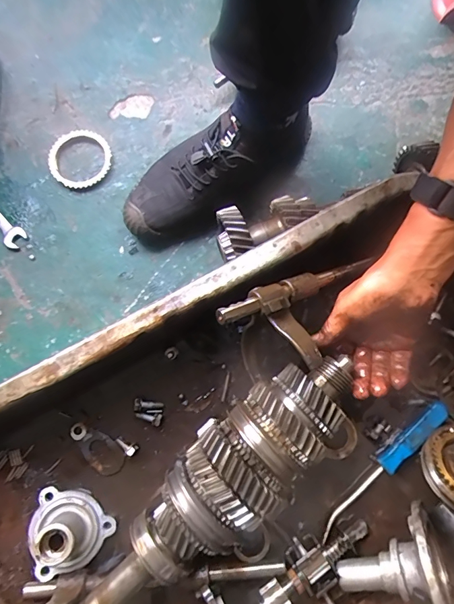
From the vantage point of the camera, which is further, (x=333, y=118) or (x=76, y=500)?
(x=333, y=118)

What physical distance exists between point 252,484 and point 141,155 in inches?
16.05

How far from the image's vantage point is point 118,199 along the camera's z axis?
500 mm

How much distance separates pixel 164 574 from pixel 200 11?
2.249 ft

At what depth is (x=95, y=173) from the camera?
0.50m

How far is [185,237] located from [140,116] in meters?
0.18

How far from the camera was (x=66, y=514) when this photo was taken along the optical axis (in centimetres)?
41.2

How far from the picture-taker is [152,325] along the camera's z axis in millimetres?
371

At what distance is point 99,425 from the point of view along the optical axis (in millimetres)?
433

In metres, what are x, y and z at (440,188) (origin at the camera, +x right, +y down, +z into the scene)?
(0.174, -0.092, 0.325)

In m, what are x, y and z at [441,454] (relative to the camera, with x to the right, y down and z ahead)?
(0.215, 0.153, 0.402)

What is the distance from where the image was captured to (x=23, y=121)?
506 millimetres

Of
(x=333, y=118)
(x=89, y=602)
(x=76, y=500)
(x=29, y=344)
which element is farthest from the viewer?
(x=333, y=118)

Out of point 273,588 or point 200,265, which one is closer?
point 273,588

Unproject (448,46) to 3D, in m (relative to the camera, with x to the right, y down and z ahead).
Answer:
(0.304, -0.352, 0.551)

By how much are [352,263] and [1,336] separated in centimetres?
40.8

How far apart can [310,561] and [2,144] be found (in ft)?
1.95

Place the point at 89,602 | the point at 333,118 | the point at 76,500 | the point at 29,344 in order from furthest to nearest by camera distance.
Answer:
1. the point at 333,118
2. the point at 29,344
3. the point at 76,500
4. the point at 89,602

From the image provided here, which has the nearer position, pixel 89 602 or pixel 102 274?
pixel 89 602

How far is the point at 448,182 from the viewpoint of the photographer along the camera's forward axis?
0.32m

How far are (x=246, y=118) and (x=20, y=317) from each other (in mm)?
339

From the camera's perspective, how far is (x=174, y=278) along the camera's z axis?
48.7 centimetres

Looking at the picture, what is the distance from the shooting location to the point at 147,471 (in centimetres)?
43.8
